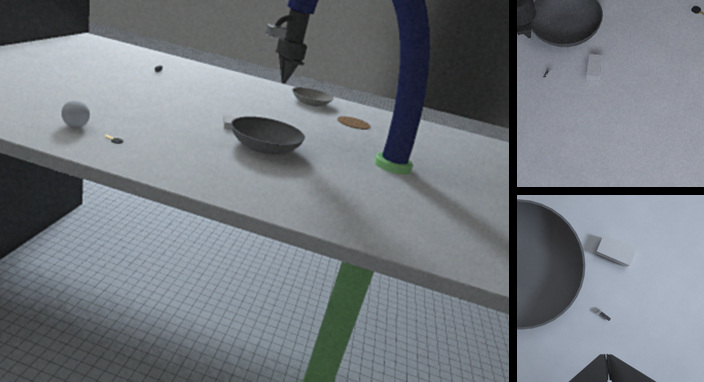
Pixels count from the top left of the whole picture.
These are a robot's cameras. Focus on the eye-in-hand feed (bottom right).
### In the gripper frame, what's the up/down move from the current aim to the block in cm? Answer in JSON. Count down as positive.
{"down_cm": -11.3}

### Based on the hand-eye camera, up or down to aim at the bowl? Answer in JSON.
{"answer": "up"}

### What is the depth value of the block in cm? Answer in JSON.
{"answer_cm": 21.6}

### vertical offset of the bolt from the tool axis in the end effector's frame in cm? Answer in JSON. Count down as positive.
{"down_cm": -1.0}

### Left or right: which way must the jaws travel to line up with the block? Answer in JSON.
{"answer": "right"}

### Do we move right or left to line up with the bowl? Answer in JSON.
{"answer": "left"}

